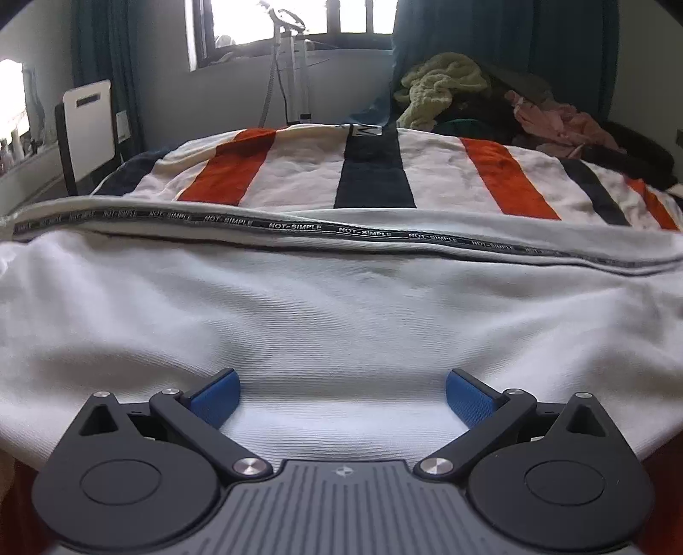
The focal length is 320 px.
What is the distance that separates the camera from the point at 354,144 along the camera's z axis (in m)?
0.52

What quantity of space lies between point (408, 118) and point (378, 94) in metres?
0.42

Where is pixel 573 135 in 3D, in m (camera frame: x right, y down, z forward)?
(0.949, -0.661, 0.945)

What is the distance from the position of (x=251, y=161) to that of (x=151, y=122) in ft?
5.29

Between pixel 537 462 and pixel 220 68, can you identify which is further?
pixel 220 68

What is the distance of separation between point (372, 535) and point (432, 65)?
1.61 m

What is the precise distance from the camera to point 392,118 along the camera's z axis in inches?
51.45

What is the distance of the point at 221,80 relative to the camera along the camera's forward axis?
1.37 m

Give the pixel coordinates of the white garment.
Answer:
(341, 308)

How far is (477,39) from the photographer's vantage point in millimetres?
1130

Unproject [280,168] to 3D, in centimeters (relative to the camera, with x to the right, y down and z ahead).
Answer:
(-9.3, -18.8, 44.5)

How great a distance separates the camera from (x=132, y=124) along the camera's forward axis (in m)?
1.36

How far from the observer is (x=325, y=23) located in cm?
128.7

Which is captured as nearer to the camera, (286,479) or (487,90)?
(286,479)

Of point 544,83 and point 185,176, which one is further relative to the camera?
point 544,83

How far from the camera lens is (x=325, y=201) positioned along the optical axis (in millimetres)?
370

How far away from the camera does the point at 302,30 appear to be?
116.1 centimetres

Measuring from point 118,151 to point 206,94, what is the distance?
601 mm
